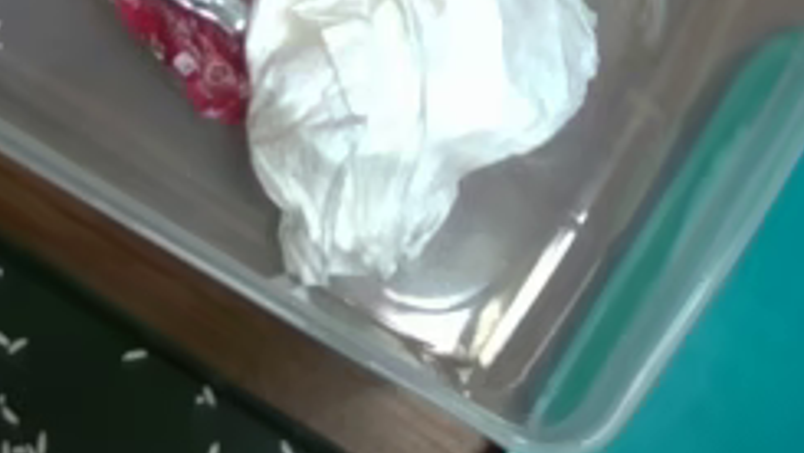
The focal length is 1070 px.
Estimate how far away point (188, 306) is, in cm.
33.4
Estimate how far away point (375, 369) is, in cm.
32.9
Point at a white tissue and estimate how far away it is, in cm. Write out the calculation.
Pixel: (424, 21)
Endpoints: (254, 21), (592, 21)
Apparent size = 592 - 254 = 338 px
True size ~ 9.9 cm
Depth = focal length * true size / apparent size = 1070 * 9.9 / 338 = 31.3 cm
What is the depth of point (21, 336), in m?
0.323
